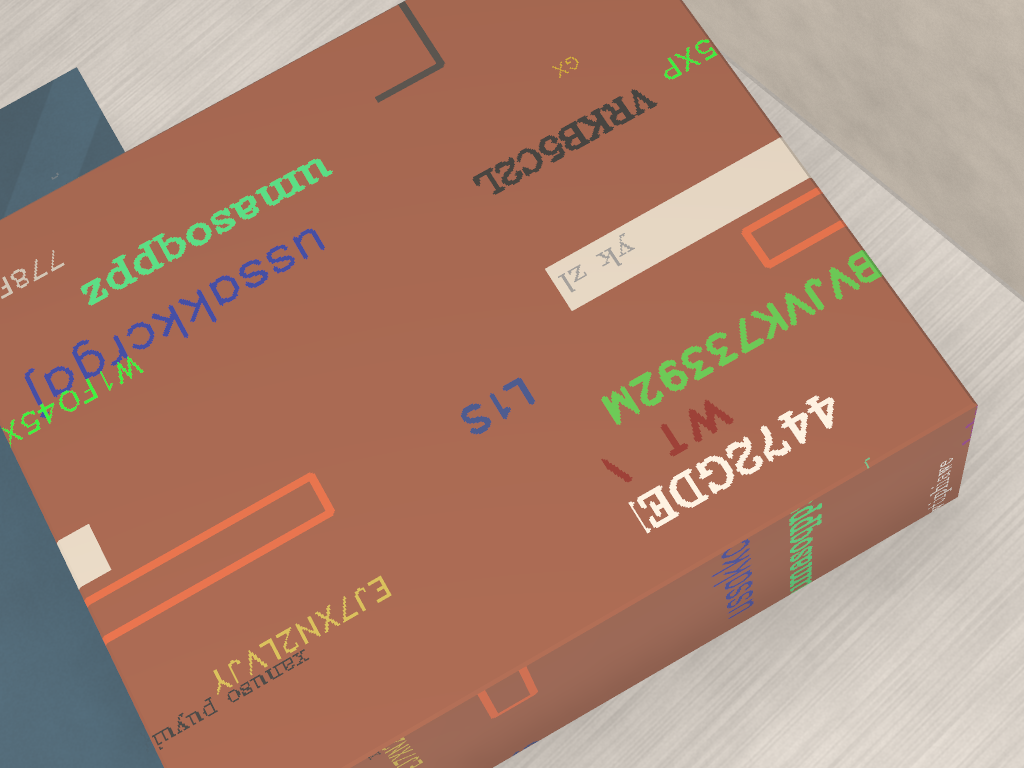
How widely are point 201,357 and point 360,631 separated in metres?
0.081

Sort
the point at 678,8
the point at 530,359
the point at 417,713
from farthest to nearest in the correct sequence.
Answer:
the point at 678,8, the point at 530,359, the point at 417,713

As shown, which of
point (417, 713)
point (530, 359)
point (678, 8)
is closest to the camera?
point (417, 713)

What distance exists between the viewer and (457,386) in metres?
0.470

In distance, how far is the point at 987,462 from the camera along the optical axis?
512 mm

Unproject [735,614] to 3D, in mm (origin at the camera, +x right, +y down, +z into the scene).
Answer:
(55, 57, 493)

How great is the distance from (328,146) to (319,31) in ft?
0.331

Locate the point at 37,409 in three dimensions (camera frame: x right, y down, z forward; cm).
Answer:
(-11.4, 0.6, 48.2)

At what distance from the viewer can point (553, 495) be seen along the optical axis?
456 millimetres

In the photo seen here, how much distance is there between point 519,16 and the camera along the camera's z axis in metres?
0.508

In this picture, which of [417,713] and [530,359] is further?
[530,359]

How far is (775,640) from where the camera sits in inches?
19.71

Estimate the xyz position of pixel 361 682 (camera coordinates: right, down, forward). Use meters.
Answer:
(-0.033, 0.066, 0.444)

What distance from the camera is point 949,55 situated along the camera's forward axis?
73.1 centimetres

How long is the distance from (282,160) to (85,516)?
0.101 meters

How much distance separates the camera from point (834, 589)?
0.504 meters

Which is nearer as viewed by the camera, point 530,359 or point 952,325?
point 530,359

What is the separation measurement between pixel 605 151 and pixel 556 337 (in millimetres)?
51

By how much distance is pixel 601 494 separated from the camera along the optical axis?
1.491 ft

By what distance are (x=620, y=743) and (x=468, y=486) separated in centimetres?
8.3

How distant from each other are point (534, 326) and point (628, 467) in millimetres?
42

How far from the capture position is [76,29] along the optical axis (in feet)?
1.973
